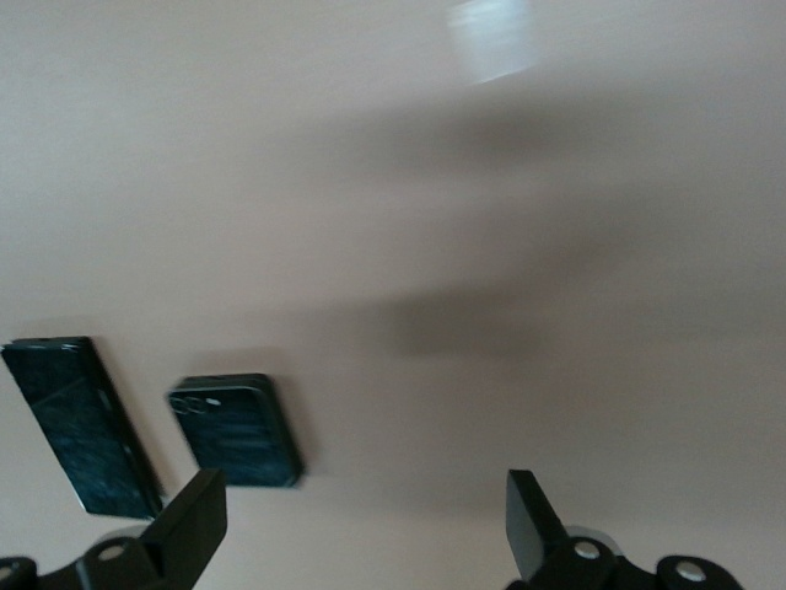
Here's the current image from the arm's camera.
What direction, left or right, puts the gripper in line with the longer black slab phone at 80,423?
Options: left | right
left
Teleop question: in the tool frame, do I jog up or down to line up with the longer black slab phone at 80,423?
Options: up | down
down
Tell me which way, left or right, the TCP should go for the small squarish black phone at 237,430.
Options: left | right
left
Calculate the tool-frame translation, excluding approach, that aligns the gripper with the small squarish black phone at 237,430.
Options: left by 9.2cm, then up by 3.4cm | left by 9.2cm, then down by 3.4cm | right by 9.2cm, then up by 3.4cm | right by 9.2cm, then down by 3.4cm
left by 9.2cm, then down by 3.4cm
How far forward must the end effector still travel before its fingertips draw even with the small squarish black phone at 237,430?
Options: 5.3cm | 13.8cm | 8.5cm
13.8cm
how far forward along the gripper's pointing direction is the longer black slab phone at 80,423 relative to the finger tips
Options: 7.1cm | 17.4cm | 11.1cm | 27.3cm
17.4cm
